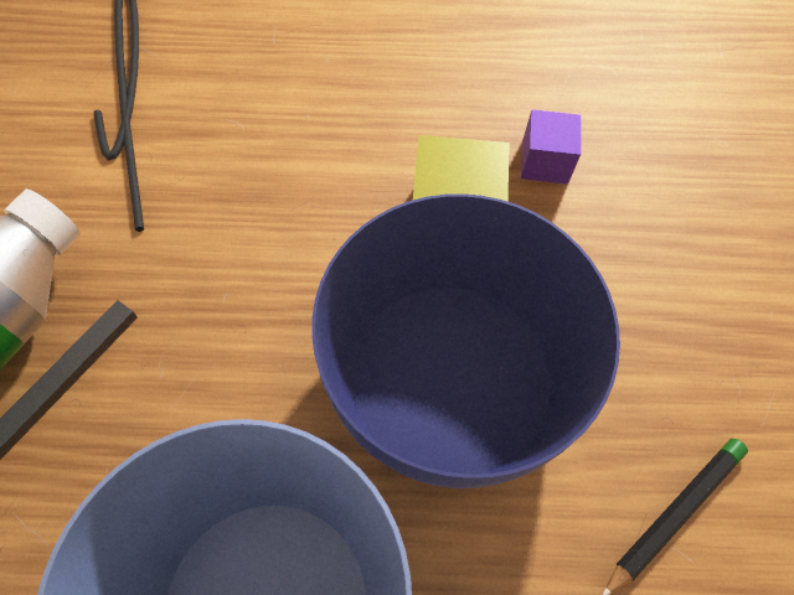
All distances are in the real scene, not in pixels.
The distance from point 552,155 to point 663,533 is 185 millimeters.
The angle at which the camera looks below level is 64°.
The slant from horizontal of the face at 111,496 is 83°.
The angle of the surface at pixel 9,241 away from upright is 49°.
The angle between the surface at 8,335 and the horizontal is 85°.
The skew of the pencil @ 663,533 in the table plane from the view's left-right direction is 42°.
